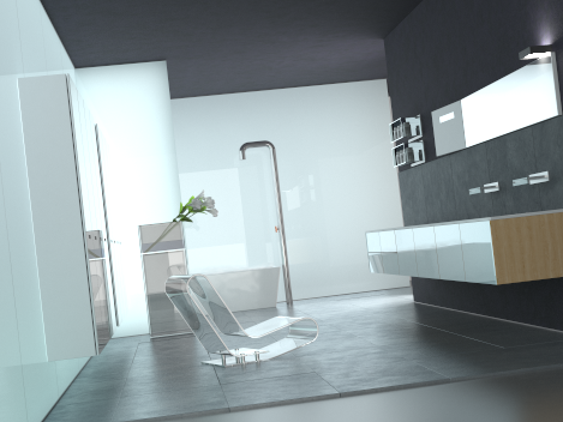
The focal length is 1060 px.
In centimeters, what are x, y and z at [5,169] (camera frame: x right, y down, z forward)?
(-185, -28, 715)

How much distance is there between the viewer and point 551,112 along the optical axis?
8.98 meters

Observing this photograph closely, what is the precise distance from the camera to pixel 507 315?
10922mm

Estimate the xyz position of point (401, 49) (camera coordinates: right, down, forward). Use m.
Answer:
(1.61, -2.16, 14.23)

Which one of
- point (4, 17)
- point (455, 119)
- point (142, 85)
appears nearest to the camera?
point (4, 17)

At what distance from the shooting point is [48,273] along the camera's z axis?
8.27 m

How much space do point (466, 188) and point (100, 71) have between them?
5.72 m

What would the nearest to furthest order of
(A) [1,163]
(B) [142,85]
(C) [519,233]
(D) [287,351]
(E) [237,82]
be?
(A) [1,163] → (C) [519,233] → (D) [287,351] → (B) [142,85] → (E) [237,82]

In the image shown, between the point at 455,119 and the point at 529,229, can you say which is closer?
the point at 529,229

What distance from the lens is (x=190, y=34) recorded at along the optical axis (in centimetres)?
1336

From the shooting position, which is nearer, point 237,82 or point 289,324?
point 289,324

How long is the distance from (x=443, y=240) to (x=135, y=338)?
553cm

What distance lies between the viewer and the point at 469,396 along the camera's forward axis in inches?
262

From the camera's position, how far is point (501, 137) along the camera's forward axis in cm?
1043

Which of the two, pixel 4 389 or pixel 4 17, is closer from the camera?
pixel 4 389

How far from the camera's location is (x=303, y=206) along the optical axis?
1890cm

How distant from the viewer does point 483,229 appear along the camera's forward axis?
8.89 m

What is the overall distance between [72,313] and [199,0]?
461 centimetres

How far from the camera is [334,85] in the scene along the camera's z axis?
19048 mm

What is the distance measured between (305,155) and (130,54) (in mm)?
5381

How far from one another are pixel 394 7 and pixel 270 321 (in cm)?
478

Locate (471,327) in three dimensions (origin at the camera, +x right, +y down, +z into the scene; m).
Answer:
(1.90, 1.17, 10.63)

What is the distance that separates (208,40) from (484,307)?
507cm
